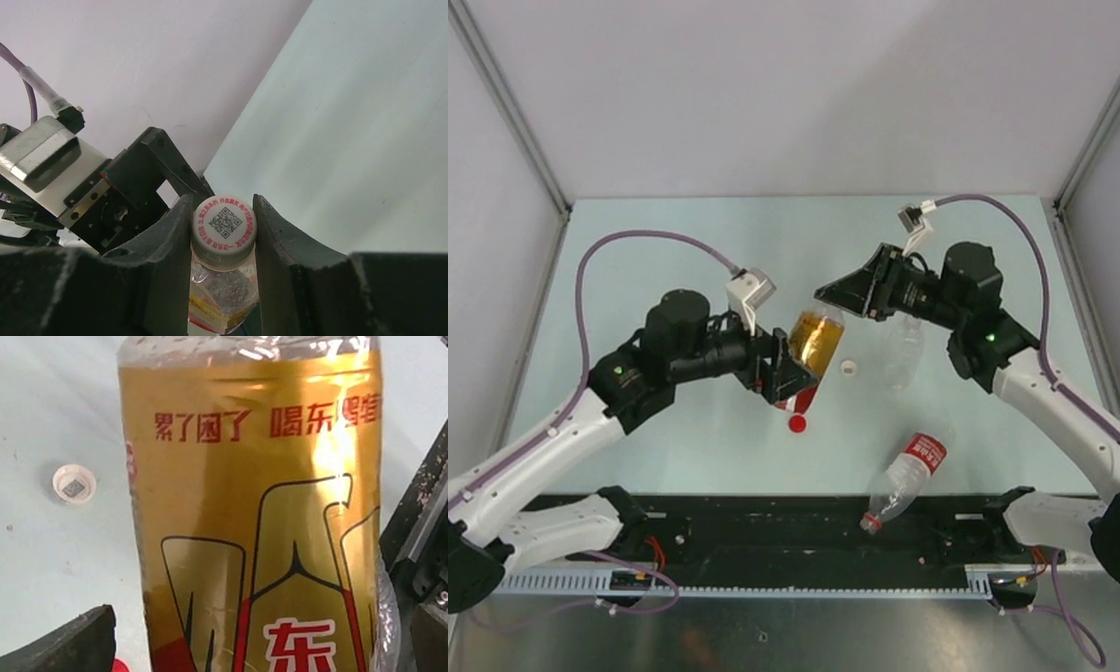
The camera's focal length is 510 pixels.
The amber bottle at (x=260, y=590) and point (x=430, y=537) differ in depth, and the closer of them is the amber bottle at (x=260, y=590).
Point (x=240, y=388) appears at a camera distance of 3.9 inches.
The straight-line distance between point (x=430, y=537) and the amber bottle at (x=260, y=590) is 17.5 inches.
